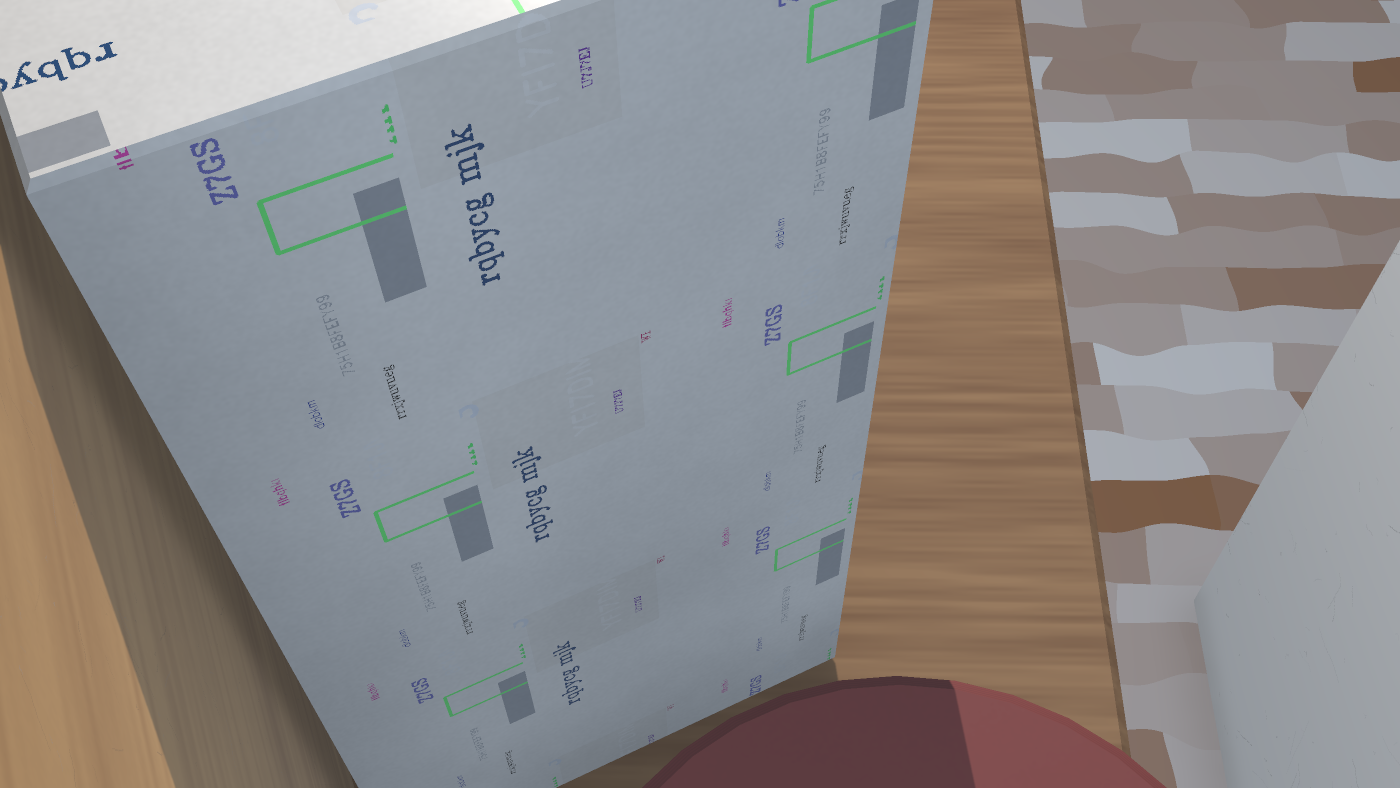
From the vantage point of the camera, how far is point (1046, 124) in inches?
55.64

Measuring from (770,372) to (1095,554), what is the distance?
5.15 inches

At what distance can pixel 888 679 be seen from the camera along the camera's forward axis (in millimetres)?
183

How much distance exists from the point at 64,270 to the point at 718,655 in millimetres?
141

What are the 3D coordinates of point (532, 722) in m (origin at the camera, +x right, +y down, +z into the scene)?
(-0.027, 0.054, 0.253)

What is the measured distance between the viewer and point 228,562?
0.21 meters

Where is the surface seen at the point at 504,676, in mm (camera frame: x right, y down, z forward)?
(-30, 43, 235)

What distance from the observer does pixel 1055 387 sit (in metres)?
0.33

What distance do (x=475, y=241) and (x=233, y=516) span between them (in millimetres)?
45

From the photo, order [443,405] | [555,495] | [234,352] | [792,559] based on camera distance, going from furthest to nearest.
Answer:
1. [792,559]
2. [555,495]
3. [443,405]
4. [234,352]

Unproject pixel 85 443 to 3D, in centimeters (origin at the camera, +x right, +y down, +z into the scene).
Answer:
(-5.5, 0.4, 13.8)

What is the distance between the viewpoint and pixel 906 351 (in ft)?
1.10

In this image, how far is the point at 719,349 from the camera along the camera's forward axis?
192mm

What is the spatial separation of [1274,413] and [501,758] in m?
1.09

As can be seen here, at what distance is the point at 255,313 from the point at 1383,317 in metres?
0.78

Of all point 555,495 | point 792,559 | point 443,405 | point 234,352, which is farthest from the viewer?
point 792,559

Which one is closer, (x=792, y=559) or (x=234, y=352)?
(x=234, y=352)

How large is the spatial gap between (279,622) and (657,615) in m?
0.07

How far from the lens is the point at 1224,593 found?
107.3 centimetres

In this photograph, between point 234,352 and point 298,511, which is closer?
point 234,352

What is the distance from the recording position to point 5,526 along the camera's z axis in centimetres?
10.1

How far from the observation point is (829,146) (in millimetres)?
170
